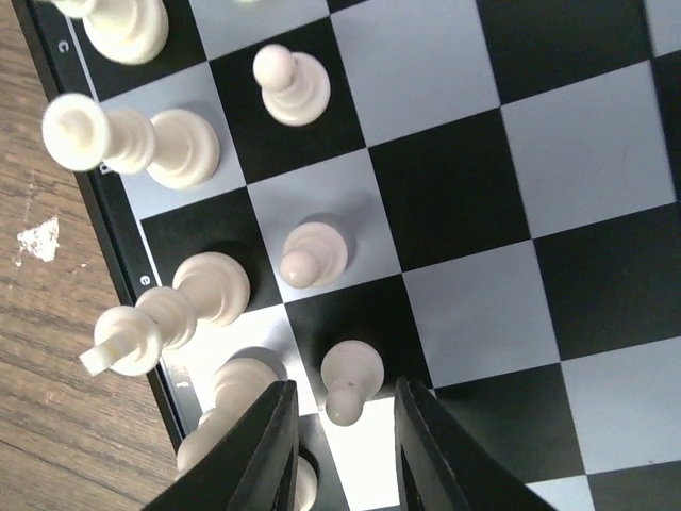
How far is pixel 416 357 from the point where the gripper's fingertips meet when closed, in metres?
0.023

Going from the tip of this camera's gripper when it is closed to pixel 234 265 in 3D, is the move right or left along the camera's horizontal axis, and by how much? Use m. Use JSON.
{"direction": "left", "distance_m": 0.028}

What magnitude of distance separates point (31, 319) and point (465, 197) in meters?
0.145

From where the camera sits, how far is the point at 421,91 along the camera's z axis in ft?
0.314

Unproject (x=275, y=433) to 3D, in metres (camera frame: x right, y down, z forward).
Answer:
(-0.011, 0.032, 0.074)

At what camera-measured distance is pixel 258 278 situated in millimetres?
108

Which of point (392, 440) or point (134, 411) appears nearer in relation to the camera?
point (392, 440)

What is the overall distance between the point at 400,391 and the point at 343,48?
3.09 inches

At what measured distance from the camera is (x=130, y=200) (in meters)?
0.109

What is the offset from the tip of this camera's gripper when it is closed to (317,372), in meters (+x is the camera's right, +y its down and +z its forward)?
(-0.007, -0.003, 0.015)

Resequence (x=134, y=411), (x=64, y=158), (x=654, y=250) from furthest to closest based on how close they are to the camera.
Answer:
1. (x=134, y=411)
2. (x=654, y=250)
3. (x=64, y=158)

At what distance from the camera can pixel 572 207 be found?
0.095m

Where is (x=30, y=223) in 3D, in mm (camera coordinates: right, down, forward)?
(-100, -11, 134)

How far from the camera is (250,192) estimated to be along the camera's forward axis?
10.5cm

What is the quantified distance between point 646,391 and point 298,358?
86 millimetres

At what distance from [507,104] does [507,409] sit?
0.075 m

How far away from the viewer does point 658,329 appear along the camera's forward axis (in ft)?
0.319

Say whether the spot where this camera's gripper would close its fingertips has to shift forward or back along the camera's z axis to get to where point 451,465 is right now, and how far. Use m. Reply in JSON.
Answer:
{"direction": "back", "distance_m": 0.038}

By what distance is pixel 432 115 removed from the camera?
96 mm

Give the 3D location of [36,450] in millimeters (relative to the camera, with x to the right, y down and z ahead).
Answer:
(-109, 70, 148)

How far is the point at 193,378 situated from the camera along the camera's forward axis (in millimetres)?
116

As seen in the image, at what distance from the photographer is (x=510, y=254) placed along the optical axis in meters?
0.099

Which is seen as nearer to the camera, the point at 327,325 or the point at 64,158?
the point at 64,158

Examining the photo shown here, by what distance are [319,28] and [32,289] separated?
0.124m

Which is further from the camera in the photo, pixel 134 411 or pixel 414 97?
pixel 134 411

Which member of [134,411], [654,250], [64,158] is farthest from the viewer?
[134,411]

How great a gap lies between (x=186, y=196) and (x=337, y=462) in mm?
83
